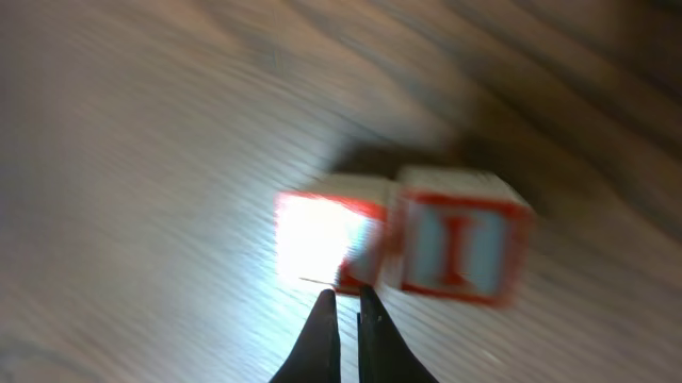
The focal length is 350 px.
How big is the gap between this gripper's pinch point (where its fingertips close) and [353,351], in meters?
0.052

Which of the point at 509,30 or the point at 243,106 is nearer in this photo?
the point at 509,30

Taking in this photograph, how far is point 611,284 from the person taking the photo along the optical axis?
0.106m

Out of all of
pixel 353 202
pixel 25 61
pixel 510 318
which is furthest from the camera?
pixel 25 61

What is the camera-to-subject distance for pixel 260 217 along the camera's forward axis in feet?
0.435

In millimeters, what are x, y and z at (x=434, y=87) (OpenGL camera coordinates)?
(30, 32, -106)

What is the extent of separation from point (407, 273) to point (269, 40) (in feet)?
0.286

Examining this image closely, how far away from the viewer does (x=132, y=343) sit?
0.546ft

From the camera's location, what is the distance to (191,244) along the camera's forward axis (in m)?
0.144

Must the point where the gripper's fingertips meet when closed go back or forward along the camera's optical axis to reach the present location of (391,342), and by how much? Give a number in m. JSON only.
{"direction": "back", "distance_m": 0.031}

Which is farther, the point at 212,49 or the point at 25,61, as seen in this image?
the point at 25,61

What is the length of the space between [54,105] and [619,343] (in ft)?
0.755

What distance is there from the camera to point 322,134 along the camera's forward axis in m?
0.119

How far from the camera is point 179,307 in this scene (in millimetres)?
154

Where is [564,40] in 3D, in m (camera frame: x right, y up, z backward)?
(0.063, 0.041, -0.095)

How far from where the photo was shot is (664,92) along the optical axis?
9.2 cm

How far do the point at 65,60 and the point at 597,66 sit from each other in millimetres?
189

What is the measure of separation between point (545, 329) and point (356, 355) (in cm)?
6.9

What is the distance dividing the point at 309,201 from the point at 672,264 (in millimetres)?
108

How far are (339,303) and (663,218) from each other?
0.106 meters

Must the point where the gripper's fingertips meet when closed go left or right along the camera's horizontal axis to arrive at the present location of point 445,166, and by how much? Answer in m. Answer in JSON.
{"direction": "right", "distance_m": 0.035}

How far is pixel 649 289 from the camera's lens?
0.104 meters

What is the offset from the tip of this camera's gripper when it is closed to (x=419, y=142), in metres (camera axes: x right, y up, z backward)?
(0.026, 0.050, -0.017)

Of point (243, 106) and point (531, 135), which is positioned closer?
point (531, 135)

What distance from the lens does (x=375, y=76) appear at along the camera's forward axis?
0.110 metres

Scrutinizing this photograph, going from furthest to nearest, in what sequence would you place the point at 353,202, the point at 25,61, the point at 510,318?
the point at 25,61, the point at 510,318, the point at 353,202

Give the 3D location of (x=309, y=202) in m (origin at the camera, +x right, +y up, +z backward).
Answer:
(-0.008, -0.003, -0.093)
